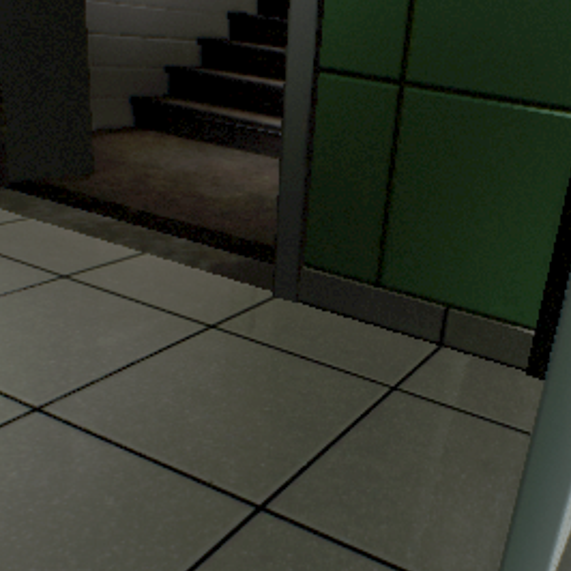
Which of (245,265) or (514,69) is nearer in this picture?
(514,69)

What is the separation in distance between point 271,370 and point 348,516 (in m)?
0.51

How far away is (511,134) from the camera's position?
1.50 metres

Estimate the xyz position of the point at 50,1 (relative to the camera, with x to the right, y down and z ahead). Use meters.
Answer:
(-0.84, -1.04, 2.79)

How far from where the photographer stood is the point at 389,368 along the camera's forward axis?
5.17 ft

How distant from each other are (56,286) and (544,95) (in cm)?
131

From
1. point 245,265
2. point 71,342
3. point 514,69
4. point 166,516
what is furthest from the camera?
point 245,265

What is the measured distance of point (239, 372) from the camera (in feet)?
4.98

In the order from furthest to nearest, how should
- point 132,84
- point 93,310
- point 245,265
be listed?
point 132,84
point 245,265
point 93,310

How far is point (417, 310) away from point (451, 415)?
394mm

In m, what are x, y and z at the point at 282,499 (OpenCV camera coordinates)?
(0.00, 0.35, 1.11)

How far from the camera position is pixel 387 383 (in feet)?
4.94

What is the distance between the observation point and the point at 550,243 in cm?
150

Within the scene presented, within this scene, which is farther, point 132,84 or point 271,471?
point 132,84

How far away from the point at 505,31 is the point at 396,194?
443mm

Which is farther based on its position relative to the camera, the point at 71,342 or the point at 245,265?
the point at 245,265

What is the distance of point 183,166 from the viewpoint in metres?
3.48

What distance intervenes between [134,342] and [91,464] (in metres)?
0.48

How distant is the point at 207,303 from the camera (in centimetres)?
187

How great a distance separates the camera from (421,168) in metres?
1.64

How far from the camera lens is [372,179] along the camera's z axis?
1719mm

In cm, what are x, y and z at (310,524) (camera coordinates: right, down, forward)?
(4, 38, 105)

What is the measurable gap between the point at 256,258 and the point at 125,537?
132 cm
